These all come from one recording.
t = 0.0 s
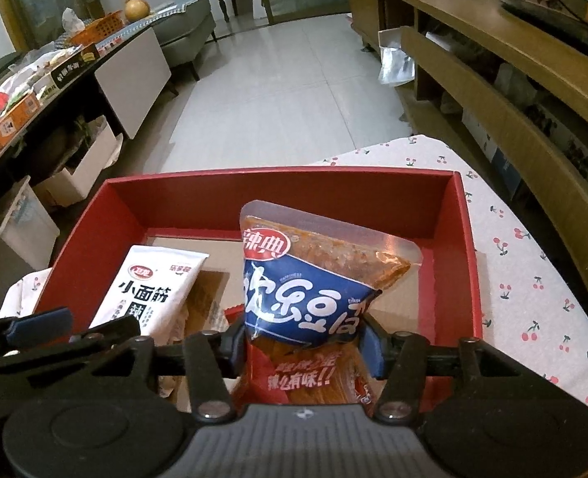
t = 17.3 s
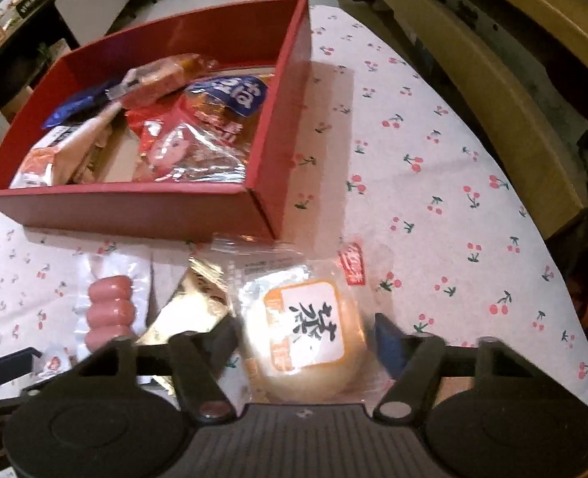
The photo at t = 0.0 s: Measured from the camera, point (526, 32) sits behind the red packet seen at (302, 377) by 4.3 inches.
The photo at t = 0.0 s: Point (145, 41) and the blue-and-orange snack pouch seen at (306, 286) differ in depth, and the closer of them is the blue-and-orange snack pouch seen at (306, 286).
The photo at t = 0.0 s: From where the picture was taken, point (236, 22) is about 87.4 inches away.
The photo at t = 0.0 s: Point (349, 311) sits 4.3 inches from the camera.
